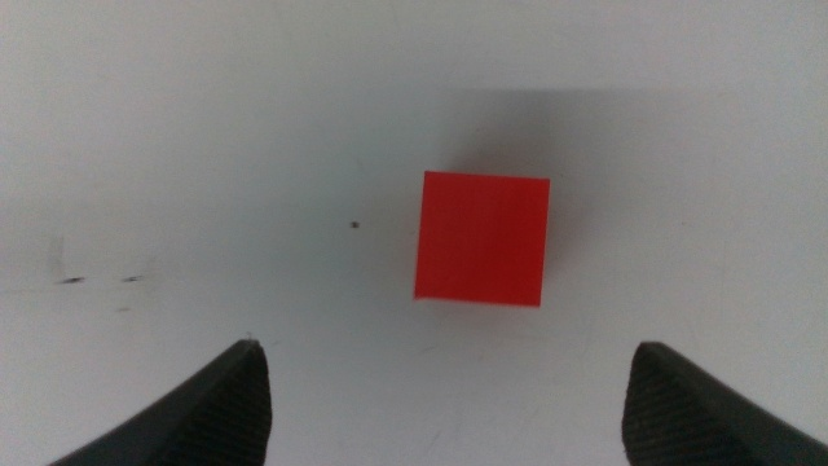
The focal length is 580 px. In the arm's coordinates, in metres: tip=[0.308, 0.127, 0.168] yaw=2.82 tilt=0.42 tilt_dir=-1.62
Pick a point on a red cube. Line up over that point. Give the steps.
Red cube: pixel (481, 247)
Where the gripper would land: (470, 315)
Gap right in the image ≈ 0.005 m
Gap up in the image ≈ 0.031 m
Image right, in the arm's axes = (cos(yaw), sin(yaw)) = (cos(2.82), sin(2.82)) = (-0.949, 0.316)
Image up, in the arm's axes = (-sin(yaw), cos(yaw)) = (-0.316, -0.949)
Move = gap right × image right + gap up × image up = 0.005 × (-0.949, 0.316) + 0.031 × (-0.316, -0.949) = (-0.015, -0.028) m
New position = tip + move = (0.308, 0.127) + (-0.015, -0.028) = (0.293, 0.099) m
Distance to move = √((-0.015)² + (-0.028)²) = 0.032 m
Already lined up (within 0.02 m)? 0.032 ≥ 0.02, so no
